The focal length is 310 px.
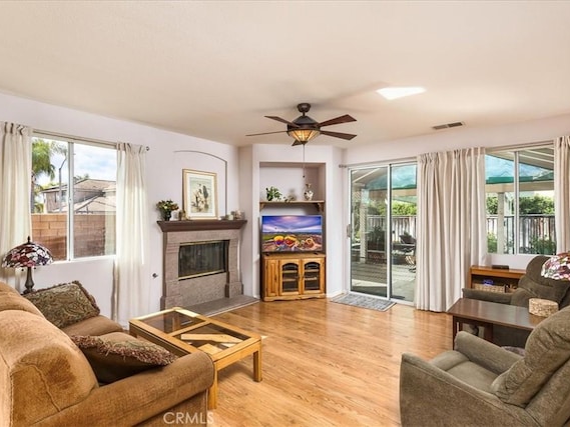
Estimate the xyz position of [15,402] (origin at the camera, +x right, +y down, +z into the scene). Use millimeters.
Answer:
(-997, 700, 1133)

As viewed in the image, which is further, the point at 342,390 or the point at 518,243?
the point at 518,243

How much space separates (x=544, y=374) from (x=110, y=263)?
4186mm

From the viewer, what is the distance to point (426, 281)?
4800 millimetres

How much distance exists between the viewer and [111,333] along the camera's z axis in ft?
8.73

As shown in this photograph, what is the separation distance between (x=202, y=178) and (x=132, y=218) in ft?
4.74

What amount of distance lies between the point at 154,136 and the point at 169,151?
1.01 ft

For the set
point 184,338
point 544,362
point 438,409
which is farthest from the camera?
point 184,338

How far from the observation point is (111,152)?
4.02 metres

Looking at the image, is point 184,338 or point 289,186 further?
point 289,186

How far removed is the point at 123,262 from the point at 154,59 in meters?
2.59

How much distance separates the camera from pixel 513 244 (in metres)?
4.39

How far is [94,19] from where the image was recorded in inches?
74.8

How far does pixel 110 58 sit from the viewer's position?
2379mm

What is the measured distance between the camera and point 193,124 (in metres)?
4.24

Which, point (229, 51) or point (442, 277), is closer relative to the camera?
point (229, 51)

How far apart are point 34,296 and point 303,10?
3098 mm

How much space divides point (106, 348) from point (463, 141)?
493cm

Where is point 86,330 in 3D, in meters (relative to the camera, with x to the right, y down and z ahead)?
(-1.67, 0.99, 2.60)

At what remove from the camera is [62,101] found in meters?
3.29

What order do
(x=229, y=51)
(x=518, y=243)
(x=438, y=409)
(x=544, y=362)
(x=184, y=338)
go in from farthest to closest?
(x=518, y=243), (x=184, y=338), (x=229, y=51), (x=438, y=409), (x=544, y=362)

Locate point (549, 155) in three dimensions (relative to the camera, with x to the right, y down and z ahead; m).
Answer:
(3.42, -0.75, 4.16)

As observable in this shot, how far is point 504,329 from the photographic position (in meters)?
3.04
